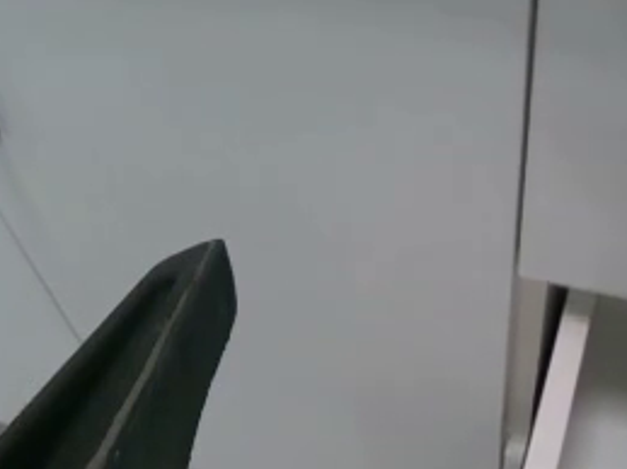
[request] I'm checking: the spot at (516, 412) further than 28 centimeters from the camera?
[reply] yep
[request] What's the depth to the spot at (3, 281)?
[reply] That's 63.8 centimeters.
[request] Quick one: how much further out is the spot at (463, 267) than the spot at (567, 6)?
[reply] 14.4 centimeters, approximately.
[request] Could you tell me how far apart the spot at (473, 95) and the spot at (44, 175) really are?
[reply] That's roughly 28.6 centimeters.
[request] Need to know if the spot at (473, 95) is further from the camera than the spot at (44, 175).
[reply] nope
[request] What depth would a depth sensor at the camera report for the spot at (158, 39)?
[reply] About 39.8 centimeters.
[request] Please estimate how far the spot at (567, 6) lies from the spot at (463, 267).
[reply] Close to 18.0 centimeters.
